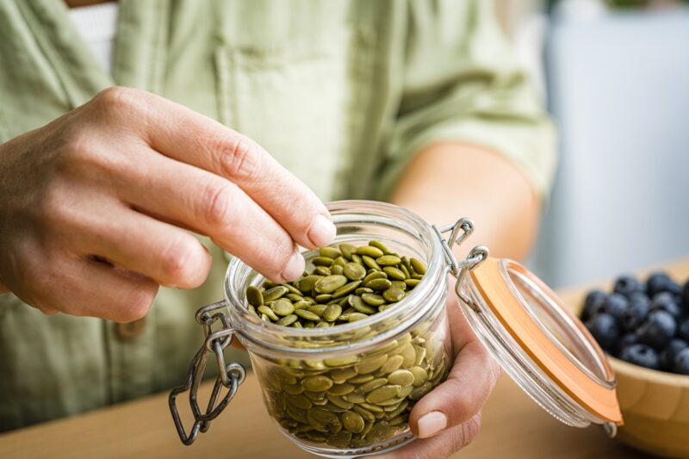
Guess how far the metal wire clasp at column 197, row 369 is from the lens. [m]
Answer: Close to 0.409 m.
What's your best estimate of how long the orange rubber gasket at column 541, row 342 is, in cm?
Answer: It's about 8.6 cm long.
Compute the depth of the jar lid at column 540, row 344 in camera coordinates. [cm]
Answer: It's 41.9 cm away.
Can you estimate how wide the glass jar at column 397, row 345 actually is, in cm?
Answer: My estimate is 9.6 cm.
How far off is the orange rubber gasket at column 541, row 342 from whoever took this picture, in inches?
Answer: It's 16.6 in away.
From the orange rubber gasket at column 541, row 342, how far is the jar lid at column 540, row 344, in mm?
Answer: They're about 2 mm apart.
